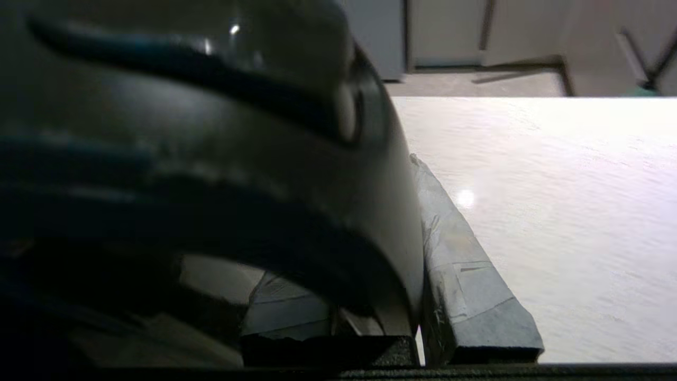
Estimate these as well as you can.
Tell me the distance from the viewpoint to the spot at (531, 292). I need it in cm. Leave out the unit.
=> 29
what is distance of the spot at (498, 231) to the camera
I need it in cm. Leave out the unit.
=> 32
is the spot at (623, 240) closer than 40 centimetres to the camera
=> yes
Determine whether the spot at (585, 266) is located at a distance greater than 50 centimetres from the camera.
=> no
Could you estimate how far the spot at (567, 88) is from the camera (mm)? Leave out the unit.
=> 1484
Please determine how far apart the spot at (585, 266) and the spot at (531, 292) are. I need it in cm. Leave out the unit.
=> 5
